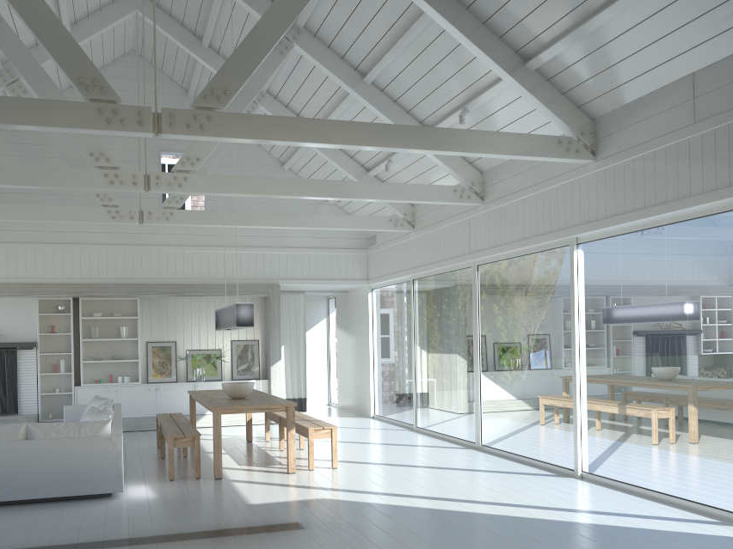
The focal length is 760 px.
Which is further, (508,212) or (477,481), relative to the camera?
(508,212)

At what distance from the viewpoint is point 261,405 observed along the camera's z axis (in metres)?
7.95

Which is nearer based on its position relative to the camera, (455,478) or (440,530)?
(440,530)

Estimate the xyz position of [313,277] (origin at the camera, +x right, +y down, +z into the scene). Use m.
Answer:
(-0.94, 0.07, 13.50)

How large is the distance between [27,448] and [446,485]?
388 centimetres

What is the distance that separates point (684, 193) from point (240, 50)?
3756 millimetres

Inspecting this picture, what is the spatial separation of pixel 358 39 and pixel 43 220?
4794 mm

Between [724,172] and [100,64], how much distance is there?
10087 mm

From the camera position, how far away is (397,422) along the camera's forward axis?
12476 mm

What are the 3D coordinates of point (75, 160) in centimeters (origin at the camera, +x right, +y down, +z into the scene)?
(-388, -152, 1025)

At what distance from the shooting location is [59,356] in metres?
12.4

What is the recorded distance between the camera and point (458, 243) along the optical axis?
401 inches

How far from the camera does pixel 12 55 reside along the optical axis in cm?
796

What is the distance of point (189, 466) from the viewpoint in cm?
859

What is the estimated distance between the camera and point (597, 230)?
7.24m

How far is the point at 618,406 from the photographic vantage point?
697cm

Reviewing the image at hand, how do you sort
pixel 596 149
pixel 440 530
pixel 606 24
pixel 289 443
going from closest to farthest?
pixel 440 530 < pixel 606 24 < pixel 596 149 < pixel 289 443

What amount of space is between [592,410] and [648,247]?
5.65ft

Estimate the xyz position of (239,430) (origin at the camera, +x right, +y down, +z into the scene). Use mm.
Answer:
(-2066, 2534, 12170)

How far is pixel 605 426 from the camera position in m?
7.15

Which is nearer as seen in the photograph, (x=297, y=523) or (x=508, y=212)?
(x=297, y=523)

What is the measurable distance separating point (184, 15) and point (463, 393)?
6.36m

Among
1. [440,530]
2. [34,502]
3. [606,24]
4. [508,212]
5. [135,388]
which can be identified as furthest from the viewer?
[135,388]
